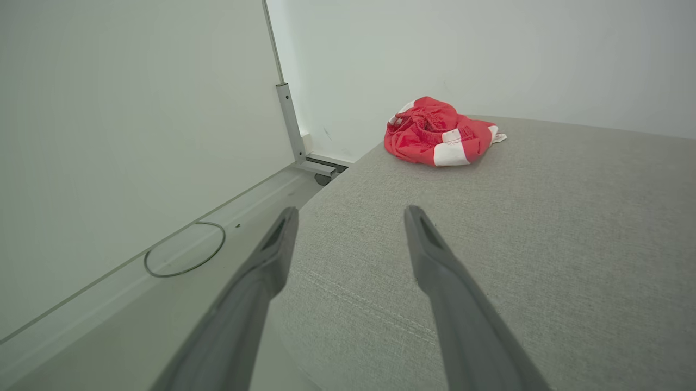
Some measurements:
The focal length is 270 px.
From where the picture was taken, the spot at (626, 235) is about 22.8 cm away.
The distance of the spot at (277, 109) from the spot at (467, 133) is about 77.4 cm.
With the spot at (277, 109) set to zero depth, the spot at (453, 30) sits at -31.0 cm.
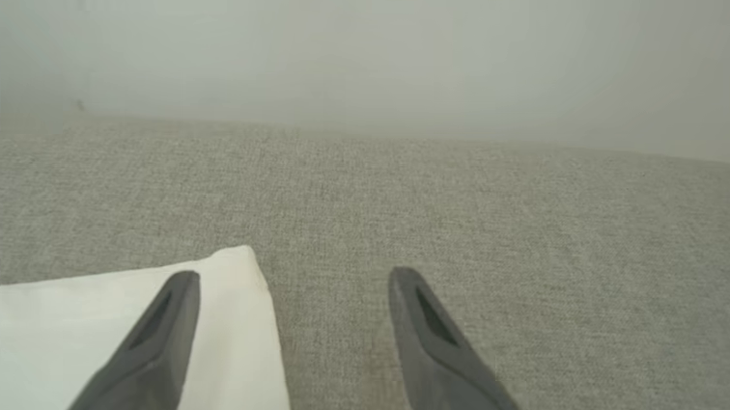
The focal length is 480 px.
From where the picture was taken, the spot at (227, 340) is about 13.8 cm away.
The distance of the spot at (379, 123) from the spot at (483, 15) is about 10.2 cm.
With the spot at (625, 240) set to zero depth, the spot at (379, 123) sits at 18.9 cm.
